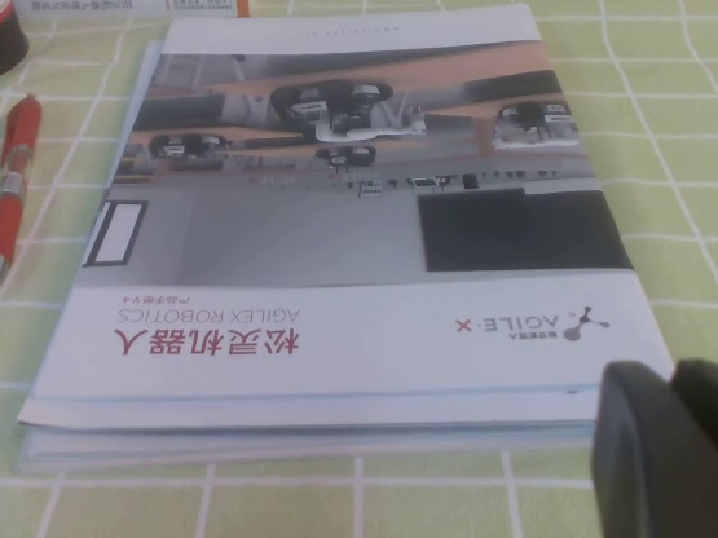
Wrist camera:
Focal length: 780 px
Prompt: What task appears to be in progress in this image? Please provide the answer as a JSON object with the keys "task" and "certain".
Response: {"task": "possibly handling or approaching the printed booklets", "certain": false}

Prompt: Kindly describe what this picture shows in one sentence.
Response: The picture shows a stack of printed booklets, the top one bearing the name AgileX Robotics and appearing upside down, with a red pen to the left and a dark gripper-like part at the lower right.

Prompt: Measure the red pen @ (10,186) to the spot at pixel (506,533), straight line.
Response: ~25.6 centimetres

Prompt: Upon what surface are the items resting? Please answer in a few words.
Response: A light green checked surface

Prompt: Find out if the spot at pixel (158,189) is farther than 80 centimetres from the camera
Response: no

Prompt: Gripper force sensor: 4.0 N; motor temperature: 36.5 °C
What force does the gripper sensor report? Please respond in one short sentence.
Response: The gripper force sensor reports 4.0 N.

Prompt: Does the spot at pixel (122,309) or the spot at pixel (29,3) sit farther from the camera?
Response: the spot at pixel (29,3)

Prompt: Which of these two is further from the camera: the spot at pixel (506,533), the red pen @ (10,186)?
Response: the red pen @ (10,186)

